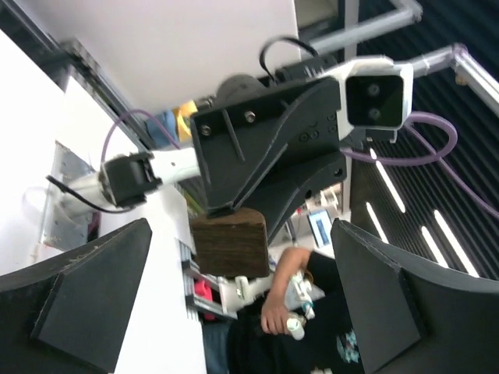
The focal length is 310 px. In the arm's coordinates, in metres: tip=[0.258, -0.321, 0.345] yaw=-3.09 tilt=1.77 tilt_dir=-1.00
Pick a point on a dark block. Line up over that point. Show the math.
Dark block: at (230, 241)
Spot straight below the gripper: (238, 225)
Offset right in the picture ≈ 0.004 m
Offset up in the picture ≈ -0.009 m
Picture right, in the arm's axes = (cos(yaw), sin(yaw)) = (cos(-3.09), sin(-3.09)) = (-0.999, -0.052)
Picture up, in the arm's axes = (-sin(yaw), cos(yaw)) = (0.052, -0.999)
Move = offset right × picture right + offset up × picture up = 0.004 × (-0.999, -0.052) + (-0.009) × (0.052, -0.999) = (-0.004, 0.009) m
Goal = tip + move = (0.258, -0.321) + (-0.004, 0.009) = (0.254, -0.312) m
Distance to move = √((-0.004)² + 0.009²) = 0.010 m
Lined up before moving (within 0.02 m)? 0.010 < 0.02, so yes
